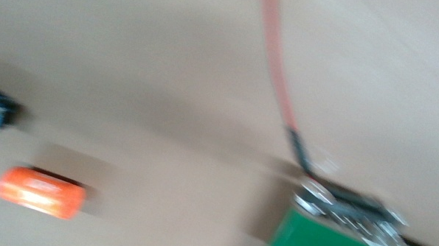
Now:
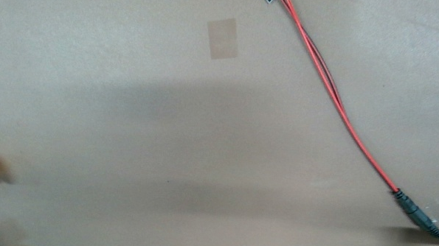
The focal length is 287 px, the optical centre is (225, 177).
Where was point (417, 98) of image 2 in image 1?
[331, 58]
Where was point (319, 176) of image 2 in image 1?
[238, 97]
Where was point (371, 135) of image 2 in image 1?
[288, 77]
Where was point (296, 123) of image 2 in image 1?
[234, 42]
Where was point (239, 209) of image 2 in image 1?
[163, 104]
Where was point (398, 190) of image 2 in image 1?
[293, 130]
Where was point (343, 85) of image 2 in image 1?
[281, 23]
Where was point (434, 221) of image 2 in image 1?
[309, 164]
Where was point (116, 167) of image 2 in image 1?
[55, 21]
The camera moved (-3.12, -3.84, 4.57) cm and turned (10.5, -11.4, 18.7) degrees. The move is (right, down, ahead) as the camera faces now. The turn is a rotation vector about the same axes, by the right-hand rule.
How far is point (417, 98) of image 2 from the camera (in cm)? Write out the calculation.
In image 1: (331, 58)
Lens distortion: small
Without the rotation = (331, 58) rotated by (-10.5, 11.4, -18.7) degrees = (353, 72)
Parallax in x = 353 − 417 = -64 px
Pixels from centre = 353 − 225 = 128 px
Depth = (focal length × move right − pixels from centre × move ahead) / parallax = (287 × (-3.12) − 128 × 4.57) / (-64) = (-895.44 − 584.96) / (-64) = -1480.4 / (-64) = 23.1 cm
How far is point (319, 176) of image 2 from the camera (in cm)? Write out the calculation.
In image 1: (238, 97)
Lens distortion: small
Without the rotation = (238, 97) rotated by (-10.5, 11.4, -18.7) degrees = (276, 141)
Parallax in x = 276 − 319 = -43 px
Pixels from centre = 276 − 225 = 51 px
Depth = (focal length × move right − pixels from centre × move ahead) / parallax = (287 × (-3.12) − 51 × 4.57) / (-43) = (-895.44 − 233.07) / (-43) = -1128.51 / (-43) = 26.2 cm
